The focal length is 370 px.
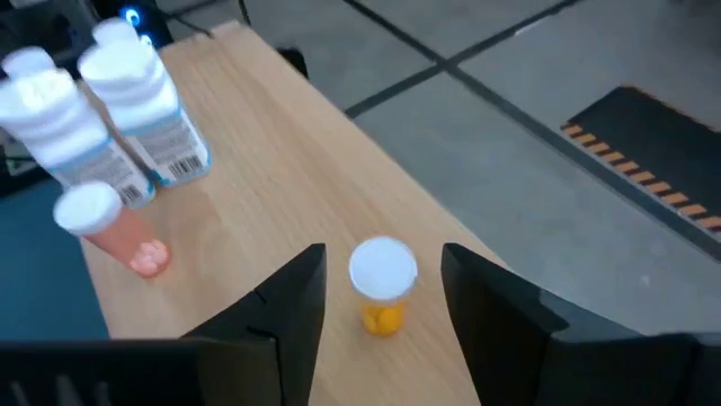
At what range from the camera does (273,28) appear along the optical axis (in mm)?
2154

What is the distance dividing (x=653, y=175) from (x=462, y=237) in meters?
1.570

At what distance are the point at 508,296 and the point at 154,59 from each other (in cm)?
21.1

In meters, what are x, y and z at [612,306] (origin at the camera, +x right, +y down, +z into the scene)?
(0.781, 0.325, 1.113)

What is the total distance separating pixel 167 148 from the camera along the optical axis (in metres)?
0.222

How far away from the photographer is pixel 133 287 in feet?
0.686

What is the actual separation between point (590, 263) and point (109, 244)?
1.362 meters

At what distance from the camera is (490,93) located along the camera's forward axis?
5.551 ft

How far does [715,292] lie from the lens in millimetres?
1109

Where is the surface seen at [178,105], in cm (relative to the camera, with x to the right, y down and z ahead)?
(-10.5, -5.6, 21.4)

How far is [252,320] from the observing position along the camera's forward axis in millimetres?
62

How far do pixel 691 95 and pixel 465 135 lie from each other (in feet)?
3.369

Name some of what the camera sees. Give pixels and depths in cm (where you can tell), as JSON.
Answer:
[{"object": "orange bottle", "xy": [383, 281]}, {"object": "shelf", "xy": [270, 193], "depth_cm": 24.1}]

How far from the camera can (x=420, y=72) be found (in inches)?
71.37

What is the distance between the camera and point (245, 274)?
0.688ft

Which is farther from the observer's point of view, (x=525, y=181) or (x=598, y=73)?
(x=598, y=73)

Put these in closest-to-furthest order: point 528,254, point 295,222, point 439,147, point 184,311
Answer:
1. point 184,311
2. point 295,222
3. point 528,254
4. point 439,147

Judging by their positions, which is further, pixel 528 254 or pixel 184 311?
pixel 528 254
